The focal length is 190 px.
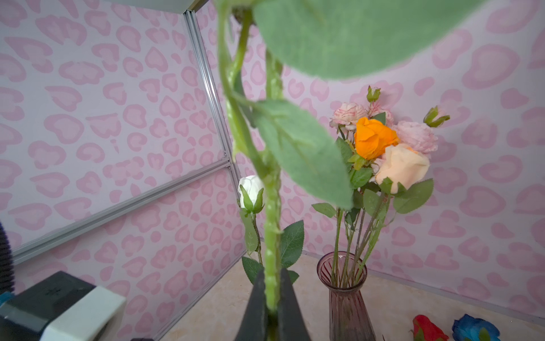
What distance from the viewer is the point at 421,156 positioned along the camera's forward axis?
0.702 feet

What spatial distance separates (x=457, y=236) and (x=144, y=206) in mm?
905

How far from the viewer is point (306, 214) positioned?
743 mm

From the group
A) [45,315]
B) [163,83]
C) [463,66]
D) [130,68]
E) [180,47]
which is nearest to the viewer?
[45,315]

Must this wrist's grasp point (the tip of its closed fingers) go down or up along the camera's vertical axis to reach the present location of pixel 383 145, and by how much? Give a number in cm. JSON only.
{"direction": "up", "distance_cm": 8.7}

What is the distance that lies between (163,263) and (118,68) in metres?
0.619

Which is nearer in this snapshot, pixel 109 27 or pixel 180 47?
pixel 109 27

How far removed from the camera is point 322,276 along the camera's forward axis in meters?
0.390

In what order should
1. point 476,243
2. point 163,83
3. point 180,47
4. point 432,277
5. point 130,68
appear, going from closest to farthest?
point 476,243
point 432,277
point 130,68
point 163,83
point 180,47

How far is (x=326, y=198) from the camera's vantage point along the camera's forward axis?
0.067 meters

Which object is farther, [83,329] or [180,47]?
[180,47]

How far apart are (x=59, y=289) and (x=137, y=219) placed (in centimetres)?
61.2

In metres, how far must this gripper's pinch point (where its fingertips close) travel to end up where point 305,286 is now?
0.628

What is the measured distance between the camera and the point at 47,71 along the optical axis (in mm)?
480

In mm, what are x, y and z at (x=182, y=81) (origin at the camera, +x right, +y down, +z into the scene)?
(-340, -324, 735)

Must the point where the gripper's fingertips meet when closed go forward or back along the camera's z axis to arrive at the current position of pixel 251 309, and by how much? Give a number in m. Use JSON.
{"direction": "back", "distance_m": 0.025}

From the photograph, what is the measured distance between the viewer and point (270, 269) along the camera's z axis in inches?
2.83

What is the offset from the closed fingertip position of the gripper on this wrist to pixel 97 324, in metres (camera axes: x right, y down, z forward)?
(-0.093, 0.027, 0.008)

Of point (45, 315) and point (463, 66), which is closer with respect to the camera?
point (45, 315)

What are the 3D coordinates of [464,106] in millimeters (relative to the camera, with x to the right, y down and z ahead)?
(403, -127, 396)

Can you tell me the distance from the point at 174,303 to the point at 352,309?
648 mm

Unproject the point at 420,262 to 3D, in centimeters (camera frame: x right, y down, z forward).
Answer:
(42.8, 24.5, 54.4)

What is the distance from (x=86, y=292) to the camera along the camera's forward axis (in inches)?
4.44

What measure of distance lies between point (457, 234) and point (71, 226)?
97.1 centimetres

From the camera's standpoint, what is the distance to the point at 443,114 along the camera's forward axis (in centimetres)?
41.9

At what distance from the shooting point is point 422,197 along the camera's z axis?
0.809 ft

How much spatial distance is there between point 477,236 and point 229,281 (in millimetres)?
751
